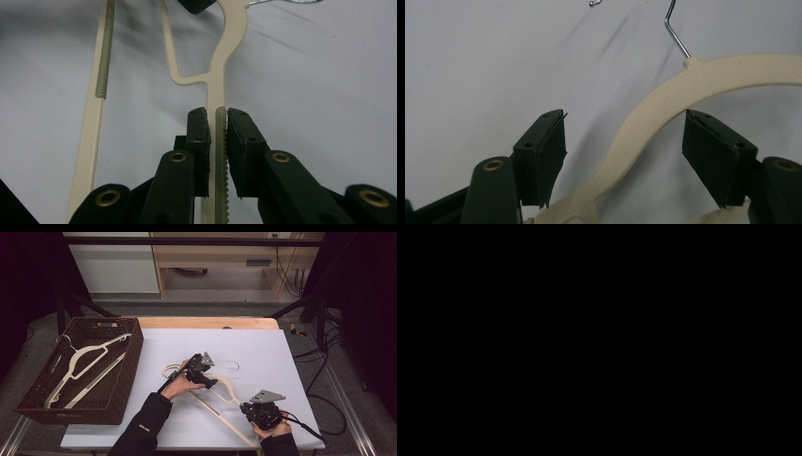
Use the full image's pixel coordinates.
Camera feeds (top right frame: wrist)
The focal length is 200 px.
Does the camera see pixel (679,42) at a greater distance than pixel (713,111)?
Yes.
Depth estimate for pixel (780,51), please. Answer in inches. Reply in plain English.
Depth: 5.7 in.
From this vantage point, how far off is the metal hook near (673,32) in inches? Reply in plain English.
Maybe 6.2 in.
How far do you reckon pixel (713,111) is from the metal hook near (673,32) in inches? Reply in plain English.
roughly 2.7 in
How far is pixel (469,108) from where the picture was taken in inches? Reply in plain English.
I'd estimate 5.7 in.
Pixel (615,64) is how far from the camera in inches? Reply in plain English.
Looks like 5.9 in.
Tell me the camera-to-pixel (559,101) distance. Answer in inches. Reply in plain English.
I'd say 5.5 in.
